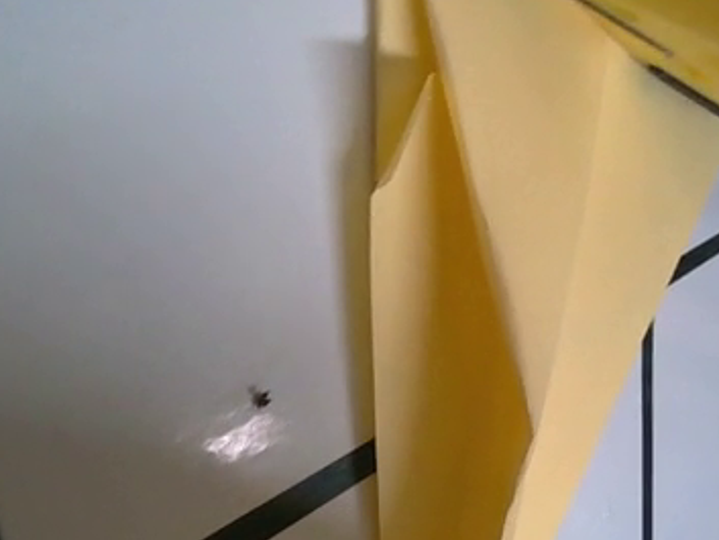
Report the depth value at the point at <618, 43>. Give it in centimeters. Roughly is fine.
Depth: 10 centimeters.
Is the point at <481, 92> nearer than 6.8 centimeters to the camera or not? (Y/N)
N
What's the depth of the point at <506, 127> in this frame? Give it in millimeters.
The point at <506, 127> sits about 88 millimeters away.
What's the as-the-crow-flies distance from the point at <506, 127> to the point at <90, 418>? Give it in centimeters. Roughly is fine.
Around 5 centimeters, point to point.
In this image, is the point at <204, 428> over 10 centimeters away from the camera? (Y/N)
N
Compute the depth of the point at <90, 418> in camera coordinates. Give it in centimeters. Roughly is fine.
Roughly 6 centimeters from the viewpoint.
